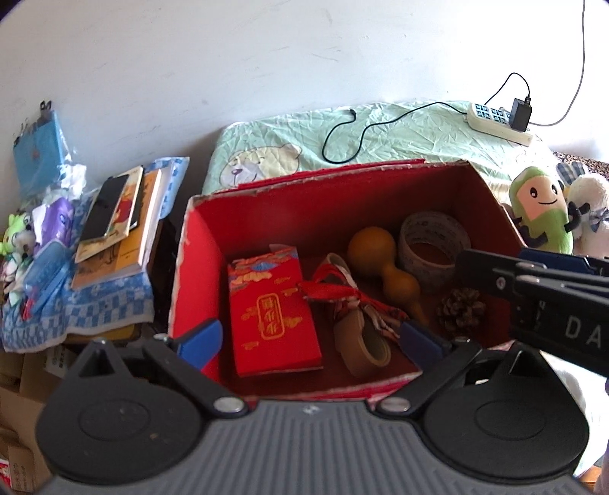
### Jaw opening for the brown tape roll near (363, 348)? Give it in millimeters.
41 millimeters

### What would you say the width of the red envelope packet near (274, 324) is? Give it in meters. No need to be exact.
0.08 meters

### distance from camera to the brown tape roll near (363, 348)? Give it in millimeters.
234 millimeters

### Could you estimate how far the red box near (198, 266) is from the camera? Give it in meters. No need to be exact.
0.24 meters

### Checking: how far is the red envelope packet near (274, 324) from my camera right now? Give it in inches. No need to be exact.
10 inches

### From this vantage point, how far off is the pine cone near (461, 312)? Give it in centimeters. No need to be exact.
25 centimeters

